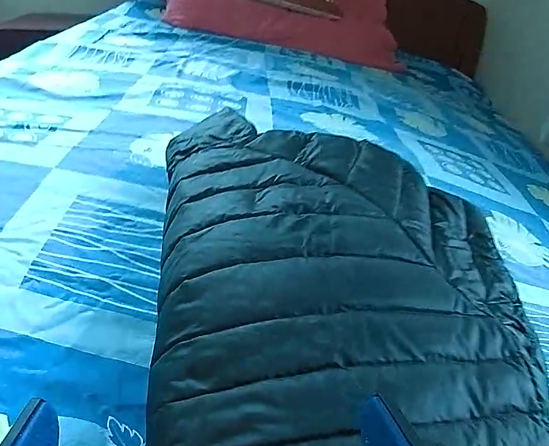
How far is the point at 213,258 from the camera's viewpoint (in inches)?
10.76

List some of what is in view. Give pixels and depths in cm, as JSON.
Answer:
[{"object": "nightstand", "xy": [29, 33], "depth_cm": 143.9}, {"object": "wooden headboard", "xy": [425, 7], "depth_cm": 165.7}, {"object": "red pillow", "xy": [278, 15], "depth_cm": 135.5}, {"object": "black puffer jacket", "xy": [322, 293], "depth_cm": 24.5}]

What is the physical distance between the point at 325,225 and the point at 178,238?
100mm

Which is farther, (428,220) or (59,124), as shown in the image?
(59,124)

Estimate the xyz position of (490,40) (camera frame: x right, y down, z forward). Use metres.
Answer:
(0.929, -0.790, 1.639)

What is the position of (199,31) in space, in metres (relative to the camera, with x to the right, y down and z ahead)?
(-0.213, -0.598, 1.290)

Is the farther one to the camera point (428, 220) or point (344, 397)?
point (428, 220)

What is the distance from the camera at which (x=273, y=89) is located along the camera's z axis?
0.886 m

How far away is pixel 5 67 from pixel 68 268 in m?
0.640

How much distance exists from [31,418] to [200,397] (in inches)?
4.90

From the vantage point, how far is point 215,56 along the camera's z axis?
40.96 inches

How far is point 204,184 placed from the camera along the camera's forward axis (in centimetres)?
35.1

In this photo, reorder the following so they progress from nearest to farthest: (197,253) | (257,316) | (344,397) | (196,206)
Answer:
1. (344,397)
2. (257,316)
3. (197,253)
4. (196,206)

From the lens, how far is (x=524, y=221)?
2.202ft

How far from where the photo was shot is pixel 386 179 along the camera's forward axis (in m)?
0.362

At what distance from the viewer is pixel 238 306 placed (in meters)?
0.240

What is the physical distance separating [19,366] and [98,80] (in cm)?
62.3

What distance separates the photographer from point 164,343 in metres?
0.240
